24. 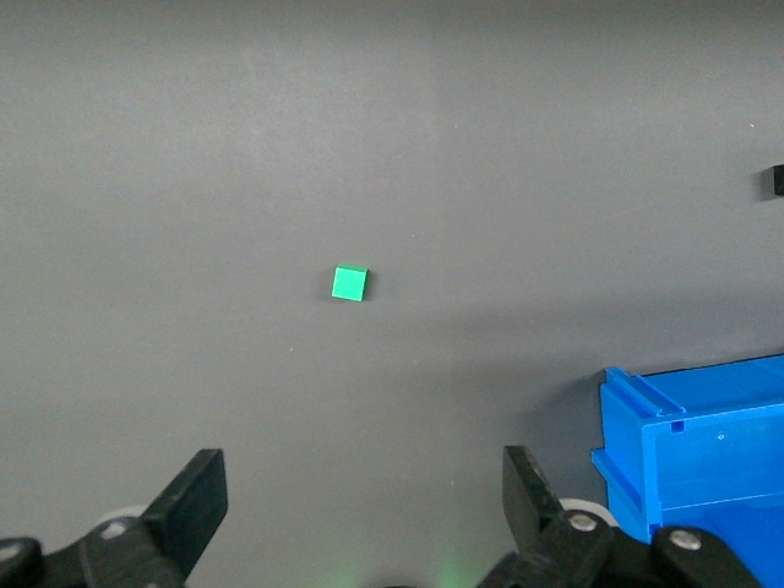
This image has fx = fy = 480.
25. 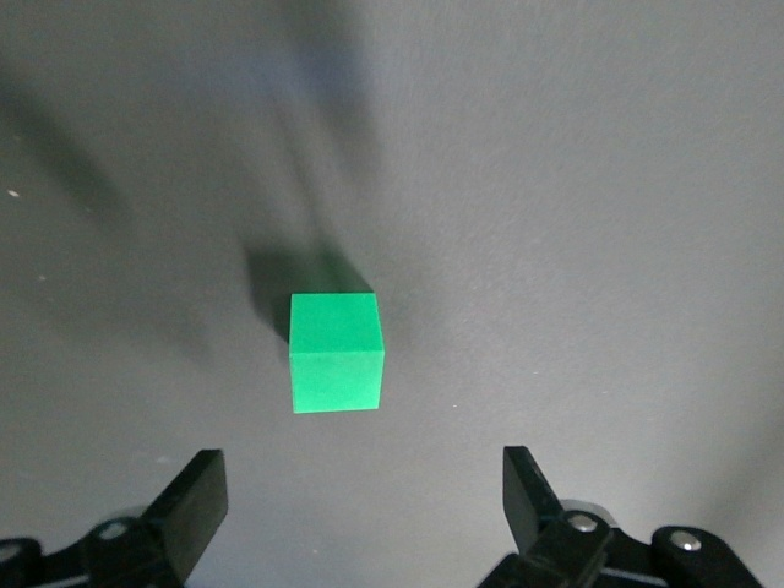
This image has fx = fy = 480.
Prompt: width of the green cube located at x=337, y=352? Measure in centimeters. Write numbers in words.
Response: three centimetres

